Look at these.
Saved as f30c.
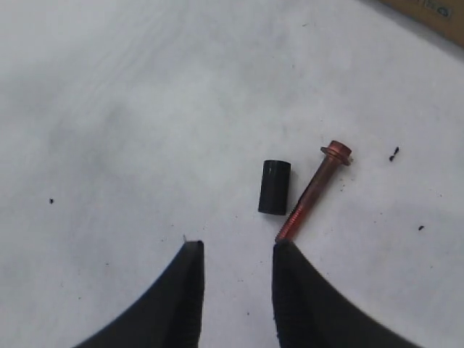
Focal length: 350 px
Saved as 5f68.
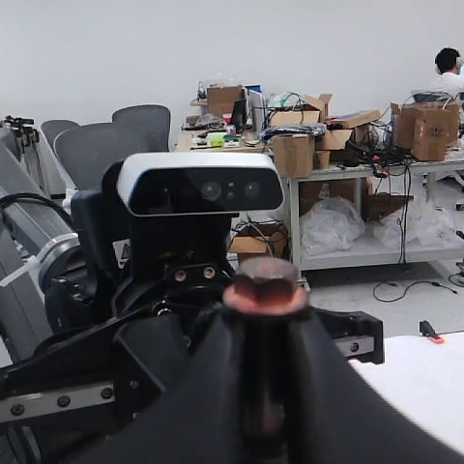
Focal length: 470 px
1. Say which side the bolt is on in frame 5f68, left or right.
left
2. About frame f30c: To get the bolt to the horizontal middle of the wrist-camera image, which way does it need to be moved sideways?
left
